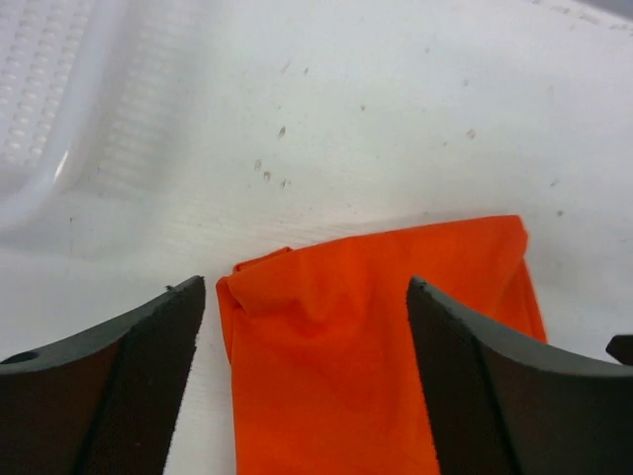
Prompt: how far ahead along the gripper direction is the shirt seen at (366, 336)
Tell me briefly.
Response: About 4.9 cm.

Prompt: I need to line up with the shirt seen at (366, 336). How far sideways? Tell me briefly.
Response: 3.9 cm right, more or less.

